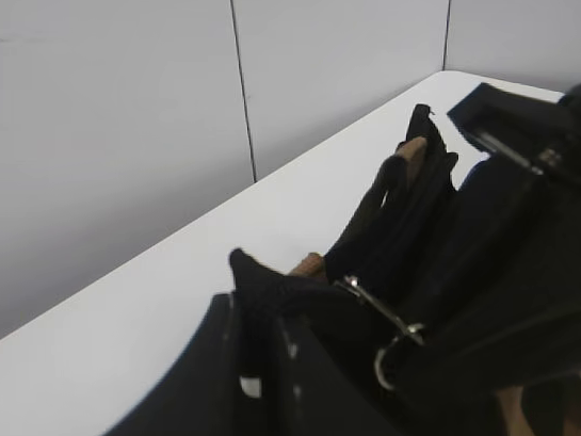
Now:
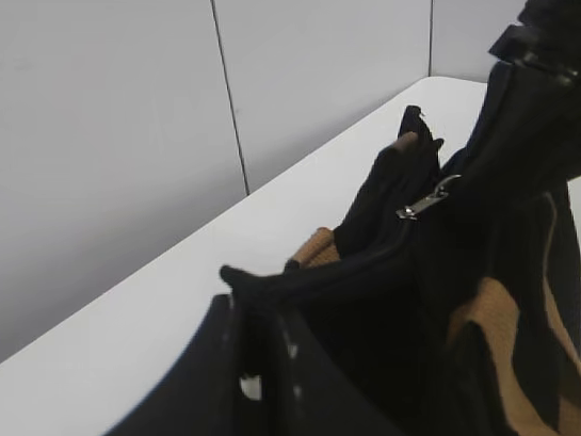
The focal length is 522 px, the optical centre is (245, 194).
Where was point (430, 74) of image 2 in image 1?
[444, 67]
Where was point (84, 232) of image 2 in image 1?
[89, 213]
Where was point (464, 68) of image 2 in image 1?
[480, 64]
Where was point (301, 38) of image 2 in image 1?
[316, 25]
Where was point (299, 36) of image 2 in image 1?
[314, 23]
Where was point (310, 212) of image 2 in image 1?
[318, 203]
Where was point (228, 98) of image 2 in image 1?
[240, 83]
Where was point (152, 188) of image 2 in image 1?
[159, 171]
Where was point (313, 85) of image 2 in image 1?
[326, 74]
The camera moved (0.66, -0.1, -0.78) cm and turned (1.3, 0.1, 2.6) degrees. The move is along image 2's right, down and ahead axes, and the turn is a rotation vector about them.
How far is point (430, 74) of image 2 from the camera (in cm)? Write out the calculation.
Match in image 1: (444, 67)
Lens distortion: small
With the camera's turn undone = (444, 67) rotated by (-1.3, -0.1, -2.6) degrees = (436, 71)
Disparity in x = 436 - 430 = 6 px, too small to triangulate
Depth ~ 80.9 cm
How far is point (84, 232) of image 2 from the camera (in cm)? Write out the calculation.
Match in image 1: (89, 213)
Lens distortion: small
With the camera's turn undone = (89, 213) rotated by (-1.3, -0.1, -2.6) degrees = (89, 232)
Disparity in x = 89 - 84 = 5 px, too small to triangulate
Depth ~ 54.8 cm
